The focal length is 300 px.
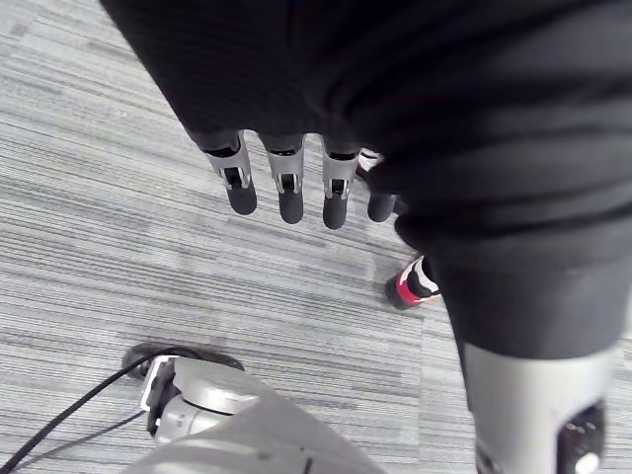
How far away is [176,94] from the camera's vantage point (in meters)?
0.083

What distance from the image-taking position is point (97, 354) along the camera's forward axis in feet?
1.579

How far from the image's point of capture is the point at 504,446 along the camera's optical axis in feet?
0.231

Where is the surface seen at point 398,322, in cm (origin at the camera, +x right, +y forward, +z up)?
(16.0, 64.4, -15.9)

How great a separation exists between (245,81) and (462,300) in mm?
74

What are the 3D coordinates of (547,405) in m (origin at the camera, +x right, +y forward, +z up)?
(0.048, 0.065, -0.034)

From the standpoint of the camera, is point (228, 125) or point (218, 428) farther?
point (218, 428)

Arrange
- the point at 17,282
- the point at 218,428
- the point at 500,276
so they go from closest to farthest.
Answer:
the point at 500,276 < the point at 218,428 < the point at 17,282

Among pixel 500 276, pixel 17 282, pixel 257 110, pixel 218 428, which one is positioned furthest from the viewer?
pixel 17 282

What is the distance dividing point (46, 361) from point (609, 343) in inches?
25.33

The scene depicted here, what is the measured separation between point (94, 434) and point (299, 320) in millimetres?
355

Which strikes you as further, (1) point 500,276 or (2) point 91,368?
(2) point 91,368

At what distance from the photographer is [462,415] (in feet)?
2.114

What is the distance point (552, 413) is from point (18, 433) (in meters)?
0.654

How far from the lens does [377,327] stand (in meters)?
0.626

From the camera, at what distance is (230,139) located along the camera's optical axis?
4.56 inches

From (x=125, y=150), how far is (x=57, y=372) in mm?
384

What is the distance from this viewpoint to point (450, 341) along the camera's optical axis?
0.675 m

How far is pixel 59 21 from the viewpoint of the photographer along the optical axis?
0.575 m

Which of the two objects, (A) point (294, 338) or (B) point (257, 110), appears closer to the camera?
(B) point (257, 110)

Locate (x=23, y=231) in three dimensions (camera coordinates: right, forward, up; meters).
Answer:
(-0.482, 0.484, 0.027)

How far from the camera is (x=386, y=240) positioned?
0.681 m

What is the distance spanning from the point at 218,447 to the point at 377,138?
214 millimetres
